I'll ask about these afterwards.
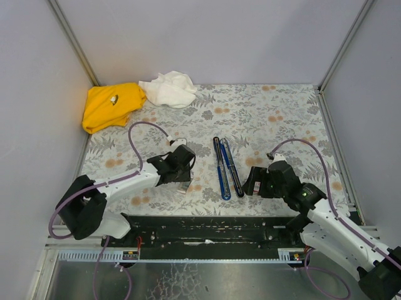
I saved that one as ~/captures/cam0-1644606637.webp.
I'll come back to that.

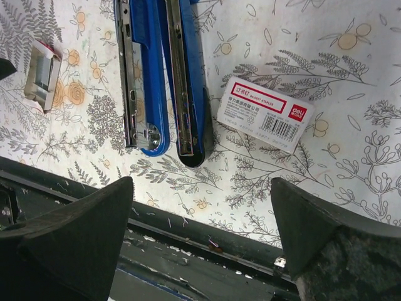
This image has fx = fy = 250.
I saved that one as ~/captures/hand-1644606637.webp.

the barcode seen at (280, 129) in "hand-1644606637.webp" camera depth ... 18.2 cm
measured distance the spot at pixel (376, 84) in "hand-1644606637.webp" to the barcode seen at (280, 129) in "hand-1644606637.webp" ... 7.1 cm
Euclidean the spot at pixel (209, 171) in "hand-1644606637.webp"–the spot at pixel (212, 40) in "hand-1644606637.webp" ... 11.7 cm
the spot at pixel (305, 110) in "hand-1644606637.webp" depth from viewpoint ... 17.2 cm
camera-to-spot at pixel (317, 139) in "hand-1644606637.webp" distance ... 19.0 cm
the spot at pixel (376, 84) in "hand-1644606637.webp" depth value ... 16.7 cm
